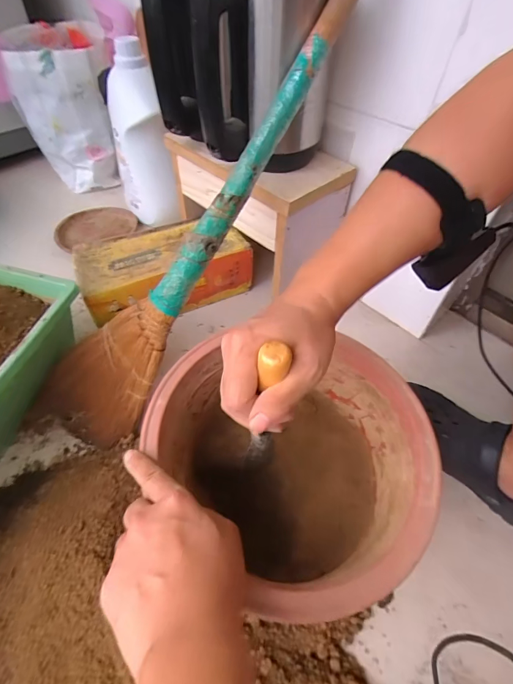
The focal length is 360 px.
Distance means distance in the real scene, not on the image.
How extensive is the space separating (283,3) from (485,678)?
0.745 meters

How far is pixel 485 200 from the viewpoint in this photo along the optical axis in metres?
0.276

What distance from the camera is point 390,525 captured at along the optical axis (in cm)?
35.1

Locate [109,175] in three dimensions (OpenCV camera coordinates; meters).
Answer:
(-0.401, -0.457, 0.921)

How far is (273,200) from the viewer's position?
0.496 m

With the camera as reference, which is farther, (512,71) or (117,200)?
(117,200)

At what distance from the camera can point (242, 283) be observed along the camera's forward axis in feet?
2.288

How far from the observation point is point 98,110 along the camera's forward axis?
77.6 cm

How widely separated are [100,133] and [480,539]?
1062mm

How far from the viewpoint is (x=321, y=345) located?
264 mm

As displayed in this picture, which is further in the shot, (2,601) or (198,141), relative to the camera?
(198,141)

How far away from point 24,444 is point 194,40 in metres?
0.573

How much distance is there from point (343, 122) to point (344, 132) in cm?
1.6

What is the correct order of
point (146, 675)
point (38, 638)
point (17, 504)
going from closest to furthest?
point (146, 675)
point (38, 638)
point (17, 504)

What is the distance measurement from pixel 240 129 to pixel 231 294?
313 millimetres

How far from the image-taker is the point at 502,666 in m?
0.416

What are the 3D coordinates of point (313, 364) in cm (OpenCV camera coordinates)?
(4.0, 1.4, 25.8)

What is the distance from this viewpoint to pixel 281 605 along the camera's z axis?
280 millimetres

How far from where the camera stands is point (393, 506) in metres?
0.365

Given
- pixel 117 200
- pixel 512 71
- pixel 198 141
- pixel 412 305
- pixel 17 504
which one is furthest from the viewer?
pixel 117 200

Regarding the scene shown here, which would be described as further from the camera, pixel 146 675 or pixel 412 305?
pixel 412 305

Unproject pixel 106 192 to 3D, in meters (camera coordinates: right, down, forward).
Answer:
(-0.407, -0.410, 0.924)

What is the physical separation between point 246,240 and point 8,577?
552mm
